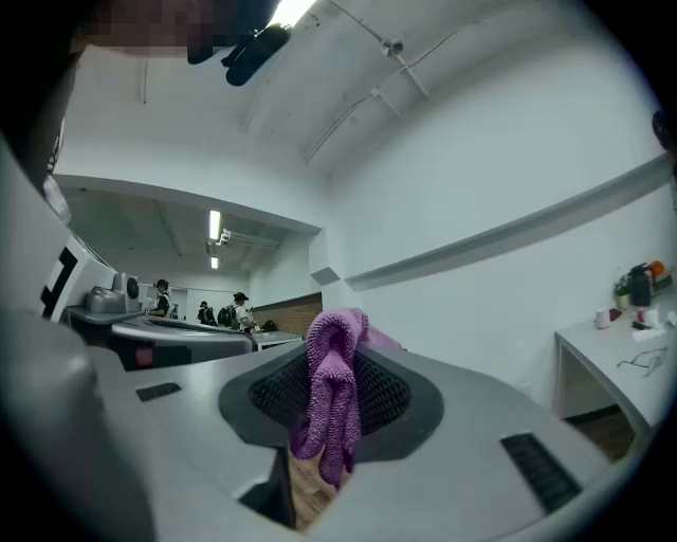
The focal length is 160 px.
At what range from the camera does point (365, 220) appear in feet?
5.42

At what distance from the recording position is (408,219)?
126.6cm

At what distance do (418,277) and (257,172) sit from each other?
2.00 meters

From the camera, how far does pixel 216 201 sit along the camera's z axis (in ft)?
4.08

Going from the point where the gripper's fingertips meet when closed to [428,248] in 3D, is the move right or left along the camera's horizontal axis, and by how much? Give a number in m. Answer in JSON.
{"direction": "right", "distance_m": 0.717}

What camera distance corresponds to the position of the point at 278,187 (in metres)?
1.69

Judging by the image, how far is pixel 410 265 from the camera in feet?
4.52

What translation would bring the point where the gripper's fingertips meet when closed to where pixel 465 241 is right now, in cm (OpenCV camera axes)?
(96.4, -23.6, 87.5)

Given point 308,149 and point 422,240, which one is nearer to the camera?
point 422,240

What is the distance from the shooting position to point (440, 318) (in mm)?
1114

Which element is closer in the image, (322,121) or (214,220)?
(322,121)

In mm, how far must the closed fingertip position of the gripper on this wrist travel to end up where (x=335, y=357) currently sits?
16

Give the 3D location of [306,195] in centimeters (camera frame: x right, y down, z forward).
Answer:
(-37.6, -90.7, 191.7)

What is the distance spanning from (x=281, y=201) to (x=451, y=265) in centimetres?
176.9

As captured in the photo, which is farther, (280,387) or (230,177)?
(230,177)

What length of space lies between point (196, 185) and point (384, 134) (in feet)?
6.75

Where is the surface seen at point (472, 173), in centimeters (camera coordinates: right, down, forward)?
(99.7, -68.5, 85.7)

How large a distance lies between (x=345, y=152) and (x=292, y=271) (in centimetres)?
220.4

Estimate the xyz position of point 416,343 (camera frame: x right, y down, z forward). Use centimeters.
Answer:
(70.2, 67.1, 123.4)

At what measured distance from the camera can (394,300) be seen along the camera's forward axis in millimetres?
1470

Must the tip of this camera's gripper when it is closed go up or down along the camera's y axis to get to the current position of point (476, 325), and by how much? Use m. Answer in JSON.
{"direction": "down", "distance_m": 0.371}

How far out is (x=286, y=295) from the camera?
122.70 inches

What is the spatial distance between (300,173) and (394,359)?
7.679 ft

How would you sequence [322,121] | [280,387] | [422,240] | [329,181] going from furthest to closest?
[329,181], [322,121], [422,240], [280,387]

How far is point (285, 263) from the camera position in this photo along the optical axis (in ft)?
10.90

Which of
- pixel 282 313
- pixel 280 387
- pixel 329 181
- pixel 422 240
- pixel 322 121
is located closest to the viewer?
pixel 280 387

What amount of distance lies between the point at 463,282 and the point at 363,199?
4.220ft
